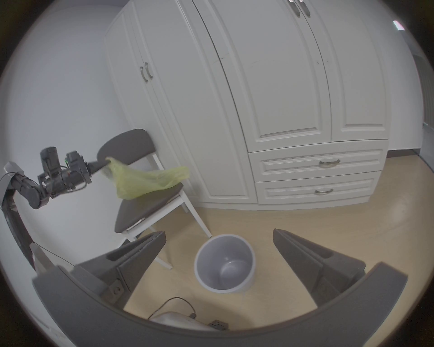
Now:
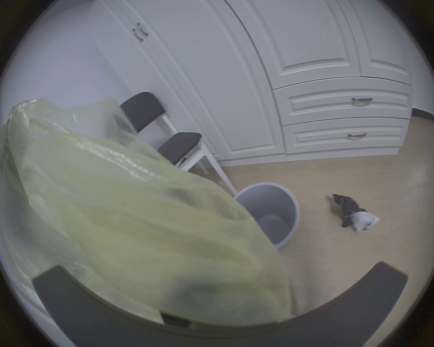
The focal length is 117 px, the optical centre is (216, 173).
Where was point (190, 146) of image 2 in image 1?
[171, 195]
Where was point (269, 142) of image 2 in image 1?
[243, 194]
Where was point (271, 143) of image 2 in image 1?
[245, 194]
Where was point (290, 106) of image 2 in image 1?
[262, 167]
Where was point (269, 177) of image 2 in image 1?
[241, 224]
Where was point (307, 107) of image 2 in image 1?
[277, 169]
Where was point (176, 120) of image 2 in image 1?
[164, 159]
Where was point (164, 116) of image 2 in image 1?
[154, 155]
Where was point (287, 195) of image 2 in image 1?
[247, 247]
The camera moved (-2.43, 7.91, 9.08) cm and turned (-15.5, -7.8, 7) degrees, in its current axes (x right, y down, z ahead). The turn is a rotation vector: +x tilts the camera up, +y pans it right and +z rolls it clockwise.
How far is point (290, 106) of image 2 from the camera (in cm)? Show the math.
In image 1: (262, 167)
Lens distortion: too large to triangulate
Estimated depth ~ 41.3 cm
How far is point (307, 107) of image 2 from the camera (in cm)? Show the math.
In image 1: (277, 169)
Lens distortion: too large to triangulate
Estimated depth ~ 38.5 cm
